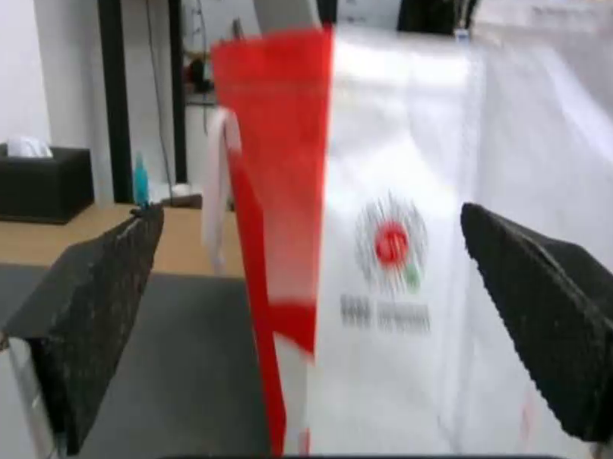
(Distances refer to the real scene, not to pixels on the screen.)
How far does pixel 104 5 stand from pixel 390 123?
87.7 centimetres

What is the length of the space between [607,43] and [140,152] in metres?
1.148

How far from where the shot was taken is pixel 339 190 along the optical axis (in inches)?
9.24

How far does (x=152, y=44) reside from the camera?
3.803 feet

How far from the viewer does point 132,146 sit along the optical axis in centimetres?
108.1

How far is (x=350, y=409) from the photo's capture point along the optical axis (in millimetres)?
258

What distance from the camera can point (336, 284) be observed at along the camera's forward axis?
244mm

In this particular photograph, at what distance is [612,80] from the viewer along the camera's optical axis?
0.699 ft

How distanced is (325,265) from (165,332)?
0.326 meters

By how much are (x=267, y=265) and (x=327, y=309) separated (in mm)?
53

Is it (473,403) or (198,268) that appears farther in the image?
(198,268)

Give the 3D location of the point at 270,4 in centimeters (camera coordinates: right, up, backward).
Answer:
(-17.7, 81.4, -174.0)

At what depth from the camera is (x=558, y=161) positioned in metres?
0.225

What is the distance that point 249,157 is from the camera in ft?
0.903

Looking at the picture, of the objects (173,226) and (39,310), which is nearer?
(39,310)

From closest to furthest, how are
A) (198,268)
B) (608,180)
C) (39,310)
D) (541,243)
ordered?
(39,310) < (541,243) < (608,180) < (198,268)

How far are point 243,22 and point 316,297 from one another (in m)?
2.766

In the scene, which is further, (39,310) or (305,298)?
(305,298)

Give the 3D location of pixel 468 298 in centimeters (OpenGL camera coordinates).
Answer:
(10.4, -3.3, -24.3)

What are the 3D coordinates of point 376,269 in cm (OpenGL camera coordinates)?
(4.5, -1.9, -24.1)

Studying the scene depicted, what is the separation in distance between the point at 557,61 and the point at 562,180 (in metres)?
0.053

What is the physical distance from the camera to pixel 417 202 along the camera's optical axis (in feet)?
0.777

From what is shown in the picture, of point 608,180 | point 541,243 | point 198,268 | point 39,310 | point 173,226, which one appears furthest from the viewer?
point 173,226
